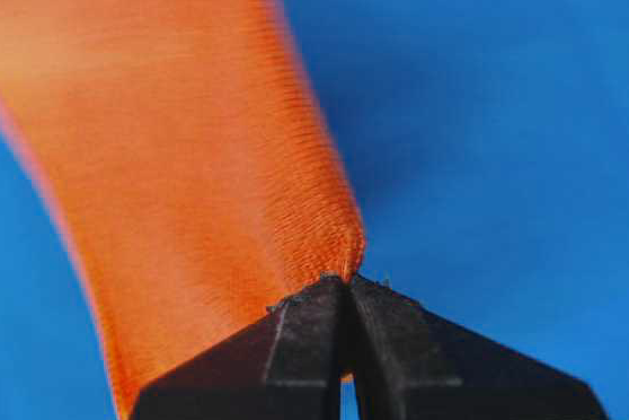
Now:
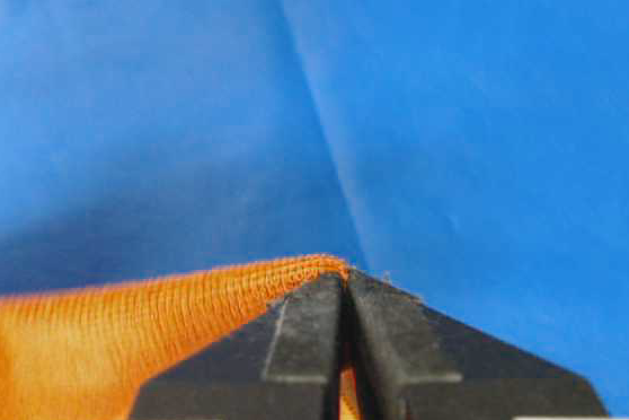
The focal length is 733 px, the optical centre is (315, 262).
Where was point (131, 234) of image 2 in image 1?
out of view
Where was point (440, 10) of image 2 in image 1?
out of view
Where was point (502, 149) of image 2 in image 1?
out of view
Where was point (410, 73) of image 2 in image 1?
out of view
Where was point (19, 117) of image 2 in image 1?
out of view
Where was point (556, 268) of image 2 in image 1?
out of view
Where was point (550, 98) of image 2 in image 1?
out of view
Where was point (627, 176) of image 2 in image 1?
out of view
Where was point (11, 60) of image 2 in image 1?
out of view
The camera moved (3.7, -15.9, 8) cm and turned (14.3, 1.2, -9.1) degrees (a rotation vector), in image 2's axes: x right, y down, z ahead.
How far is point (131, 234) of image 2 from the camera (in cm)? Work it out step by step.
In image 1: out of view, so can't triangulate
Depth by eye ≈ 28.7 cm
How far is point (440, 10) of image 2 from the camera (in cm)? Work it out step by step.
In image 1: out of view, so can't triangulate
Depth by eye ≈ 33.5 cm
